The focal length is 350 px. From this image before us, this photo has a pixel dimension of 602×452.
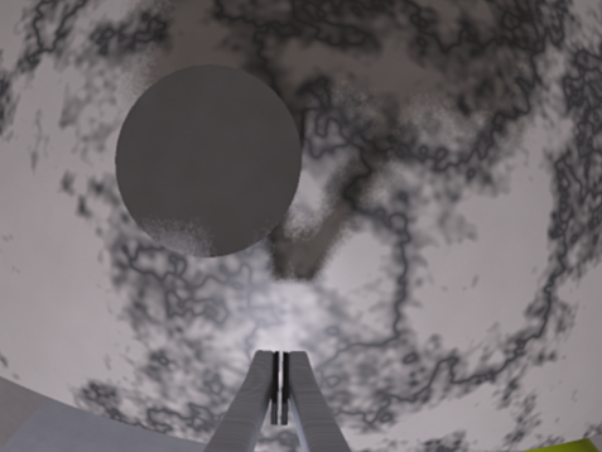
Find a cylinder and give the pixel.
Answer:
[208,160]

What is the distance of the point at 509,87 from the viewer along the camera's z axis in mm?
138

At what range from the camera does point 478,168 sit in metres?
0.146

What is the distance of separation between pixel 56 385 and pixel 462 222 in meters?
0.261

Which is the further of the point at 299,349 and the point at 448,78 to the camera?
the point at 299,349

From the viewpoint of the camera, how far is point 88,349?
165 millimetres

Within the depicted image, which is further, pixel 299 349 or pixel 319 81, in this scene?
pixel 299 349

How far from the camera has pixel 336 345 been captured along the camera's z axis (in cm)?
16.2

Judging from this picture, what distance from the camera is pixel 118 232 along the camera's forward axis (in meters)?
0.152

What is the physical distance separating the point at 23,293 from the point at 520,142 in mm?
286

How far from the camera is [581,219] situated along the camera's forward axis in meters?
0.149

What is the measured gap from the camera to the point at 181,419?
6.81 inches

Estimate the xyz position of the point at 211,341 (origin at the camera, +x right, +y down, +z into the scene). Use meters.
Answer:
(-0.044, 0.058, 0.162)

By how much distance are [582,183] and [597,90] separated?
2.21 inches

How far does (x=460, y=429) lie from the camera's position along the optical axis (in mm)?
175

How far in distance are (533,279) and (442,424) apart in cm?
10.0

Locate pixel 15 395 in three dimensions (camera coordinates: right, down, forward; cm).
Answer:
(-143.4, 84.1, 117.1)
